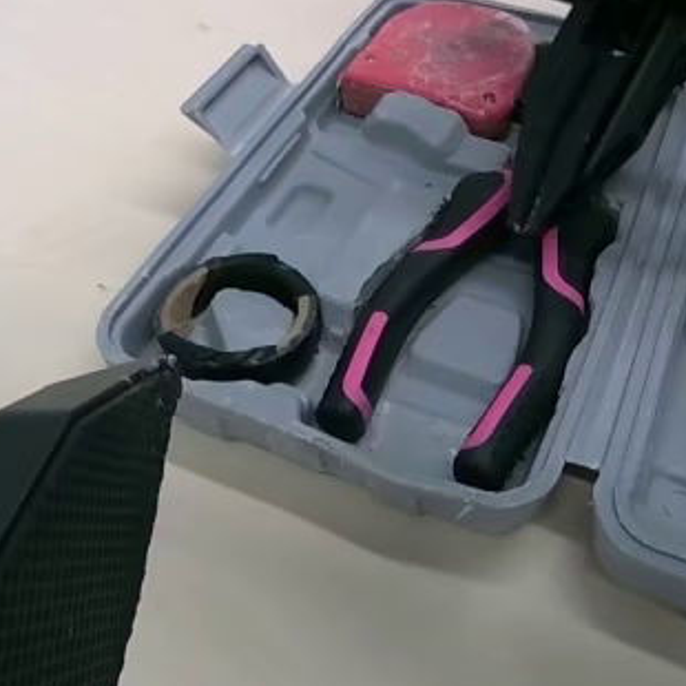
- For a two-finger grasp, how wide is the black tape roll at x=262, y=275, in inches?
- Around 1.7 in across.
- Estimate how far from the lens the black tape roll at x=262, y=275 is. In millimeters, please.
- 234 mm from the camera.
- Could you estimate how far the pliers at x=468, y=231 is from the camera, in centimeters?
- It's 24.3 cm away.
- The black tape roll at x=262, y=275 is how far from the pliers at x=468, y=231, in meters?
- It's about 0.058 m.
